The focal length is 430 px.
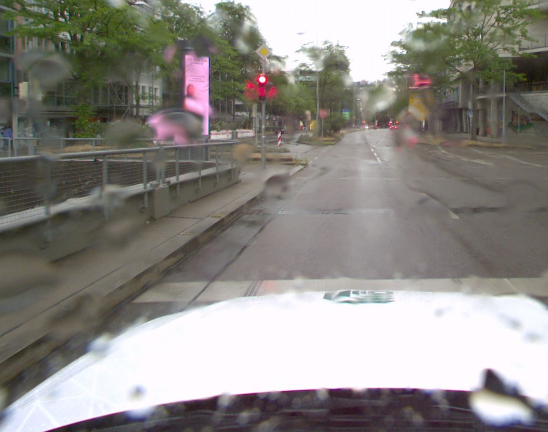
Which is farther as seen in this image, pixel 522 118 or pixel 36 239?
pixel 522 118

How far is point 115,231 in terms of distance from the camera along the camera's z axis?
6331 mm

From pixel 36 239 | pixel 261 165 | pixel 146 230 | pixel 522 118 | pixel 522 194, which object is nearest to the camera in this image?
pixel 36 239

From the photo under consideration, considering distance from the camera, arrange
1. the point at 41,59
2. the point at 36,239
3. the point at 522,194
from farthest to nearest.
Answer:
1. the point at 41,59
2. the point at 522,194
3. the point at 36,239

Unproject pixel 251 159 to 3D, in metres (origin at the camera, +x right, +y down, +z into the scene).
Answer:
(-0.83, -2.40, 18.40)

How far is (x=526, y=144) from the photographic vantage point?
31026 mm

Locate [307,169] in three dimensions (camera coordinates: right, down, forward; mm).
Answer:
(1327, -1716, 16080)

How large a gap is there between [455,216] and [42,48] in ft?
120

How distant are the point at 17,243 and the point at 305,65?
45.0 metres

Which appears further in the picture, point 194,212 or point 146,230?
point 194,212

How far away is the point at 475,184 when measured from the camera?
426 inches

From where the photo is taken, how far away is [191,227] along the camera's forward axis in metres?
6.66

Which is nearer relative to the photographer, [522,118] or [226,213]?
[226,213]

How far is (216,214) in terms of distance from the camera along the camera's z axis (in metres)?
7.48

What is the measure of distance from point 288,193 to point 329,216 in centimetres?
305

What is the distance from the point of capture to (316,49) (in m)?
46.1

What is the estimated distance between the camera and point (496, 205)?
7.99 meters

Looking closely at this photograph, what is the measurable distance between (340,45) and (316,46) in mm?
2751

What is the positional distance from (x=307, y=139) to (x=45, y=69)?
22.4 m

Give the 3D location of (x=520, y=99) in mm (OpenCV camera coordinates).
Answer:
(24582, -11022, 37794)

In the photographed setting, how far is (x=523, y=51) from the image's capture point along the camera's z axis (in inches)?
1424

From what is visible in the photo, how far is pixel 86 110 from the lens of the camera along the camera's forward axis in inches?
1247

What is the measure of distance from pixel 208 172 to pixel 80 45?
79.6 feet
